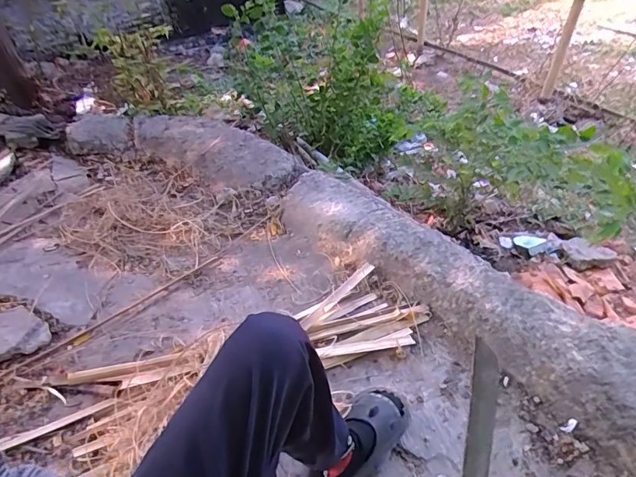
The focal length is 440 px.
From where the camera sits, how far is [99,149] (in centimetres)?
195.2

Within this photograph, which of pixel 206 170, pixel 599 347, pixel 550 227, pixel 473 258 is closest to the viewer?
pixel 599 347

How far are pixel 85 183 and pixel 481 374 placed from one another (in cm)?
184.7

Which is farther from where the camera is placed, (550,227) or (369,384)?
(550,227)

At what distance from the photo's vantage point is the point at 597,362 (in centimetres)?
105.8

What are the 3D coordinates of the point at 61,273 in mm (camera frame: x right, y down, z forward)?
(-836, 112, 1385)

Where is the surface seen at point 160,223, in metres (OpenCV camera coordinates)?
(-0.577, -0.056, 1.571)

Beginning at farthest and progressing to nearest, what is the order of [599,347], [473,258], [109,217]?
[109,217] > [473,258] > [599,347]

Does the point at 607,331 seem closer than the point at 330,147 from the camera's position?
Yes

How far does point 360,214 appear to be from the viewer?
1.49 m

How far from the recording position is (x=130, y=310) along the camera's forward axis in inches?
50.46

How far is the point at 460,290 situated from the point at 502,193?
137.8 cm

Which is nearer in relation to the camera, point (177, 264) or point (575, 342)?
point (575, 342)

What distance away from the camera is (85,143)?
78.07 inches

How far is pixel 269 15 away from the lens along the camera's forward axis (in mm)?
2359

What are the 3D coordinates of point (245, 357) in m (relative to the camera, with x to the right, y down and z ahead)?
(-0.089, 0.145, 0.529)

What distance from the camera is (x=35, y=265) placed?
1.38m

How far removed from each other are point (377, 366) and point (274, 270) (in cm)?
46.4

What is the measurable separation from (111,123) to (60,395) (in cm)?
140.2

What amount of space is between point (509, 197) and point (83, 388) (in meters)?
2.18

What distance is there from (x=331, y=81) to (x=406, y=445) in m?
2.06

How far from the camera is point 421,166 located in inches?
107.35

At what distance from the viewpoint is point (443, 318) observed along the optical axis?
123.5cm
